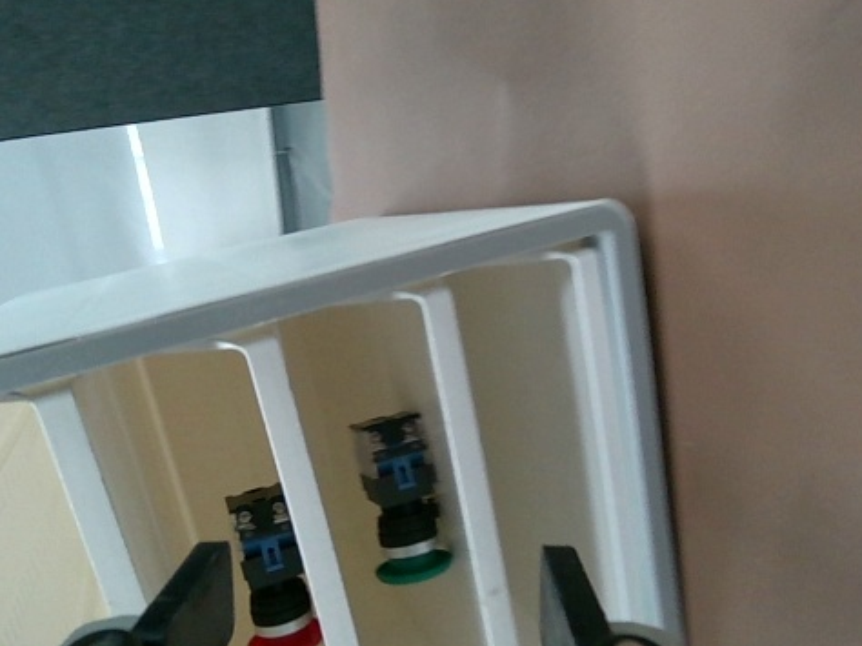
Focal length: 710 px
camera to the green-capped button near (406, 508) distance pls
Use centimetres. No need to be exact.
34

What lateral correction lines the TCP up with the red-capped push button near (273, 586), in centimetres? No need to be exact. Count right as positive.
-6

So if I just push forward from here, do I pass within 2 centimetres of the green-capped button near (406, 508)?
no

How far does the hand need to go straight ahead to be even with the red-capped push button near (273, 586), in centimetres? No need to be exact.
17

